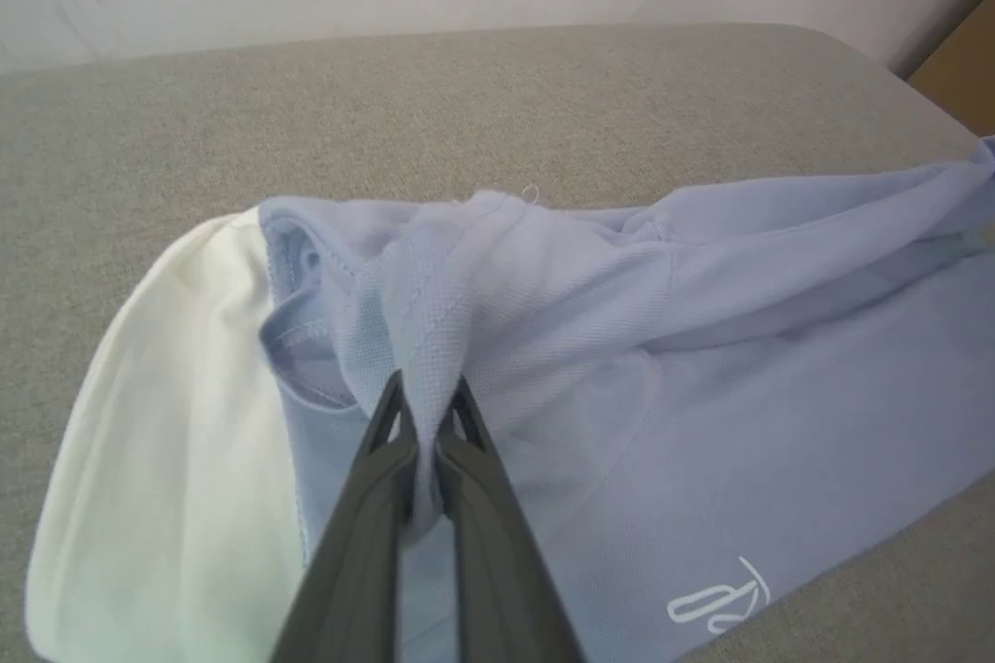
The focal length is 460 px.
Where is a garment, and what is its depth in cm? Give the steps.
Location: (168, 557)
Edges: (63, 436), (285, 436)
Span in pixels = 285 - 63 = 222 px
Actual span: about 7.0 cm
Distance = focal length * actual span / span in pixels = 460 * 7.0 / 222 = 14.5 cm
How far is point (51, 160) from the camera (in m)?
0.229
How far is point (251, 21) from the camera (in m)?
0.426
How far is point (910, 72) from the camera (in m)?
0.871
